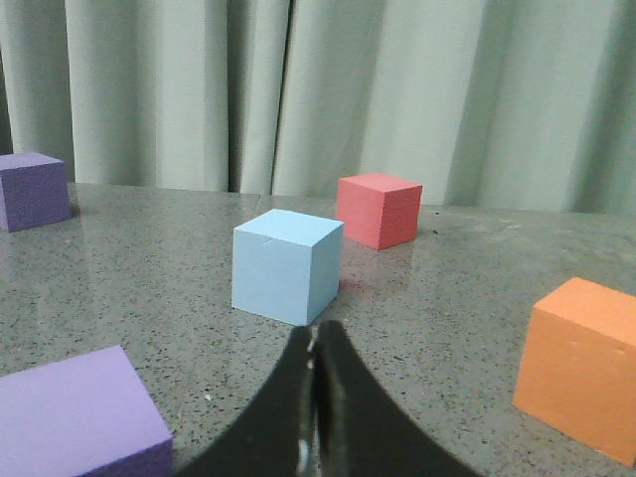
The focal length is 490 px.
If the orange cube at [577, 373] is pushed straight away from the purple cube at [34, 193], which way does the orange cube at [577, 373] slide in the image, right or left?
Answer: right
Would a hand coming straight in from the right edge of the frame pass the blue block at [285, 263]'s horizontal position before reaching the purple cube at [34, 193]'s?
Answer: yes
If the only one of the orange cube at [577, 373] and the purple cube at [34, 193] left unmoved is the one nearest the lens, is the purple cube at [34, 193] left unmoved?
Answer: no
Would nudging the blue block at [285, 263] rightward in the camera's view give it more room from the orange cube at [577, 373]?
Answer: no
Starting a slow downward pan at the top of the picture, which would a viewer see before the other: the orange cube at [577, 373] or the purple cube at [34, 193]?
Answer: the purple cube
